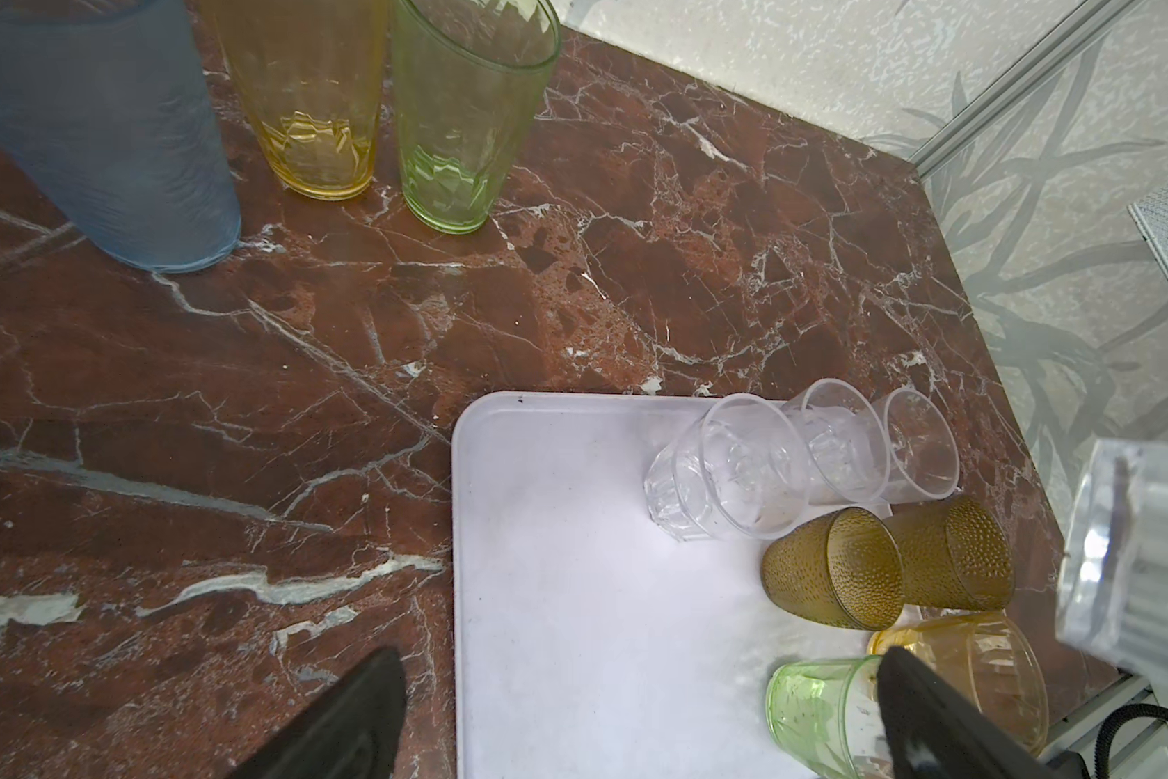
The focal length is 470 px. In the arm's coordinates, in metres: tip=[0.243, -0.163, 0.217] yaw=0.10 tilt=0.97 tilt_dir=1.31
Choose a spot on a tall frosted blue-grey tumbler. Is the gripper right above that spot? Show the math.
Tall frosted blue-grey tumbler: pixel (93, 90)
Where the gripper would land: (471, 653)
Offset right in the picture ~ -0.171 m
Offset up in the picture ~ 0.176 m
Picture right, in the arm's axes = (cos(yaw), sin(yaw)) = (cos(0.10), sin(0.10)) = (0.995, 0.100)
Picture up, in the arm's axes = (-sin(yaw), cos(yaw)) = (-0.100, 0.995)
Move = offset right * picture right + offset up * picture up = -0.171 * (0.995, 0.100) + 0.176 * (-0.100, 0.995) = (-0.188, 0.158) m
Goal = tip + move = (0.243, -0.163) + (-0.188, 0.158) = (0.055, -0.005) m
Distance to move = sqrt((-0.188)**2 + 0.158**2) = 0.246 m
Lined up (within 0.02 m)? 0.246 >= 0.02, so no
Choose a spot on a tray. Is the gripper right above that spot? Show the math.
Tray: pixel (627, 639)
Where the gripper would land: (471, 653)
Offset right in the picture ~ 0.095 m
Offset up in the picture ~ 0.006 m
Picture right, in the arm's axes = (cos(yaw), sin(yaw)) = (cos(0.10), sin(0.10)) = (0.995, 0.100)
Picture up, in the arm's axes = (-sin(yaw), cos(yaw)) = (-0.100, 0.995)
Move = offset right * picture right + offset up * picture up = 0.095 * (0.995, 0.100) + 0.006 * (-0.100, 0.995) = (0.094, 0.015) m
Goal = tip + move = (0.243, -0.163) + (0.094, 0.015) = (0.337, -0.148) m
Distance to move = sqrt(0.094**2 + 0.015**2) = 0.095 m
Lined up (within 0.02 m)? 0.095 >= 0.02, so no
